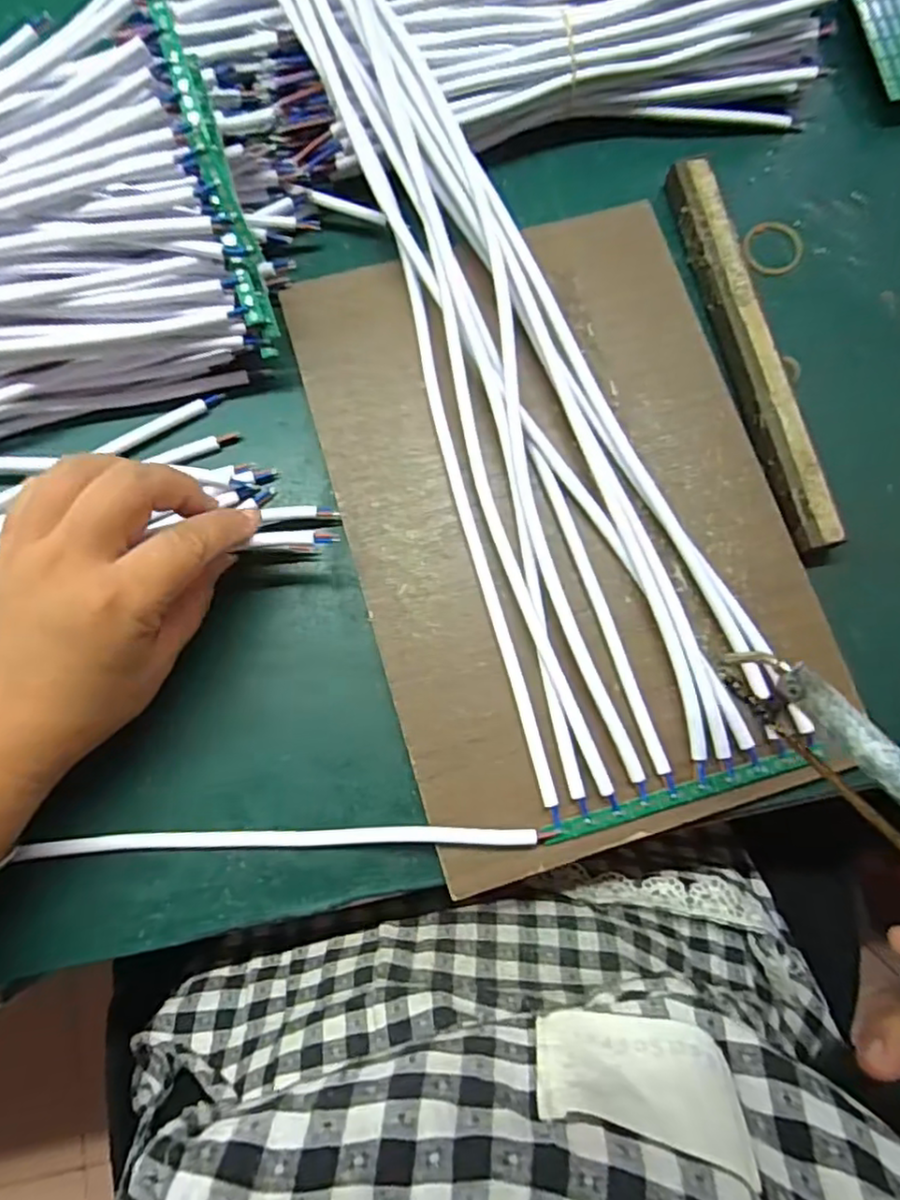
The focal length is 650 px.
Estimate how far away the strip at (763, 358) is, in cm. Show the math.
Edges: (678, 160), (823, 555)
True size: about 20.8 cm
Size in pixels = sqrt((823 - 678)^2 + (555 - 160)^2) = 421 px
Depth = focal length * true size / size in pixels = 650 * 20.8 / 421 = 32.1 cm
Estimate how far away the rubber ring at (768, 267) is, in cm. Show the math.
Edges: (742, 249), (804, 249)
True size: about 3.4 cm
Size in pixels = 804 - 742 = 62 px
Depth = focal length * true size / size in pixels = 650 * 3.4 / 62 = 35.6 cm
